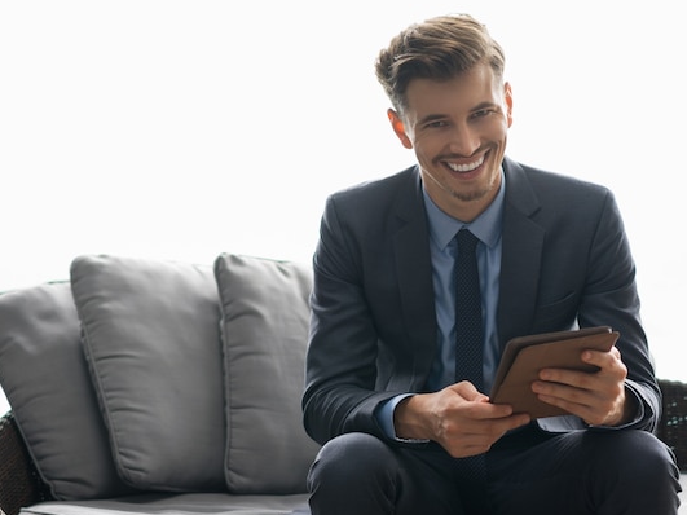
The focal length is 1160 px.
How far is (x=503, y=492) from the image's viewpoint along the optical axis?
6.36ft

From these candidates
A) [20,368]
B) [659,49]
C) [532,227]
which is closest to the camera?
[532,227]

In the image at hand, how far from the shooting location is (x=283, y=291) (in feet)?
8.97

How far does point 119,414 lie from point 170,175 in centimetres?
125

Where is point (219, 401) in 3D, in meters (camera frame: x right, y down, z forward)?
(-0.28, 0.33, 2.64)

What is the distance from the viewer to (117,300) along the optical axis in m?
2.60

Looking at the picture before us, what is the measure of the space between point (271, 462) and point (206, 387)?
0.23 meters

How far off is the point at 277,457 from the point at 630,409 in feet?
3.13

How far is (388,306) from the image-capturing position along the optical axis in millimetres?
2113

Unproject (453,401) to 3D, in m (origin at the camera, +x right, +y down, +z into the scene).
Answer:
(0.17, 0.22, 1.76)

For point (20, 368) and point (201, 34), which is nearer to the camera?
point (20, 368)

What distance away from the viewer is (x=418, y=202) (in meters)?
2.15

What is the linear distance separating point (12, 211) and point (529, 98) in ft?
5.40

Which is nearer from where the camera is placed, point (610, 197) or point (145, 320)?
point (610, 197)

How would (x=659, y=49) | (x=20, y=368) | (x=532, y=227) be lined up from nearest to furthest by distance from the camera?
(x=532, y=227)
(x=20, y=368)
(x=659, y=49)

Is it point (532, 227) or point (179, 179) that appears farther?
point (179, 179)

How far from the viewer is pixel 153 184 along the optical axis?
11.8 feet

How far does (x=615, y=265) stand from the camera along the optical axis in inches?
80.4

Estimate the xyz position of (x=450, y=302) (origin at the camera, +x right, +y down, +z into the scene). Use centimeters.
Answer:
(19, 8, 211)

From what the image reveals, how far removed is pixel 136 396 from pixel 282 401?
0.33m

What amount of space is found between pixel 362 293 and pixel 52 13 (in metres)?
1.91

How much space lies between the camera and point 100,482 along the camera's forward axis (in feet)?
8.21

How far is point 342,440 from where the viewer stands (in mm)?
1823
